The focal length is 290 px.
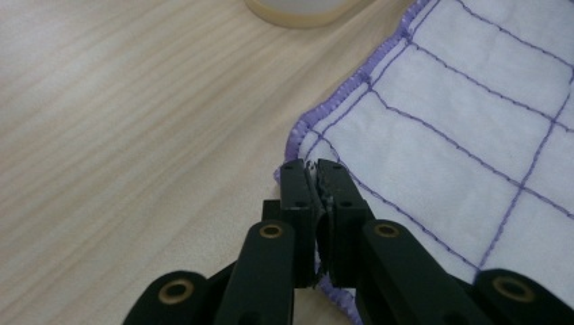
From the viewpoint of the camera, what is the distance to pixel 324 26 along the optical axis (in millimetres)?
169

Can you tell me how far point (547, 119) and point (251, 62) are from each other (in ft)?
0.50

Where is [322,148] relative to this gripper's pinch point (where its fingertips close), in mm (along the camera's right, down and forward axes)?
(6, -14, 16)

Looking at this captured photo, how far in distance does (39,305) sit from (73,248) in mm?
21

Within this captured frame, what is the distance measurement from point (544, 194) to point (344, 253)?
0.11m

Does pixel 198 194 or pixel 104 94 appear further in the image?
pixel 104 94

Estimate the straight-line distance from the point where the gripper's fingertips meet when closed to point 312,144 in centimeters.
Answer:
2.4

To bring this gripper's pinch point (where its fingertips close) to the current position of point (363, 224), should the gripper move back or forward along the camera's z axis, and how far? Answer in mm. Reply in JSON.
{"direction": "back", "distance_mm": 37}

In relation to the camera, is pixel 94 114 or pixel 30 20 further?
pixel 30 20

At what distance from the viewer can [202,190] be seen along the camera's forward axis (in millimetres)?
125

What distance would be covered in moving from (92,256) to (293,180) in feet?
0.28

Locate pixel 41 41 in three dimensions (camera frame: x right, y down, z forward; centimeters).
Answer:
(-13.3, -6.5, 15.7)

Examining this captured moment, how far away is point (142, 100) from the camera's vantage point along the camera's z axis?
14.4cm

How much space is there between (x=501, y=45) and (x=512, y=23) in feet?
0.07

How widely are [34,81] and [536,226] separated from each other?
0.796ft

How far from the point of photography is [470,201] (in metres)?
0.13

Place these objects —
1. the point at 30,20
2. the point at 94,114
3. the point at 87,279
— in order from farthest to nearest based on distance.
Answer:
1. the point at 30,20
2. the point at 94,114
3. the point at 87,279

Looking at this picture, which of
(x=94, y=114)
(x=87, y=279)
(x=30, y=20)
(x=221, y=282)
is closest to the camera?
(x=221, y=282)

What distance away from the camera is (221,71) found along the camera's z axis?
15.3cm

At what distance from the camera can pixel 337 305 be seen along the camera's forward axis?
0.312 ft

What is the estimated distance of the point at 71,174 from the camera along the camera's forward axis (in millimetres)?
126

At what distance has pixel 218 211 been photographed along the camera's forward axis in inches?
4.79

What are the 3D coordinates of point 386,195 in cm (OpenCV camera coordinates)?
(4.3, 1.4, 12.7)

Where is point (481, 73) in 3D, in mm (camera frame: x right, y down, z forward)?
(105, -48, 158)

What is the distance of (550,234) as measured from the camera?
0.12 m

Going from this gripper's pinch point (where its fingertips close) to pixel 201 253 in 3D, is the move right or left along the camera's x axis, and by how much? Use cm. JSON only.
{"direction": "left", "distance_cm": 4.3}

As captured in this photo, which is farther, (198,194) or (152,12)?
(152,12)
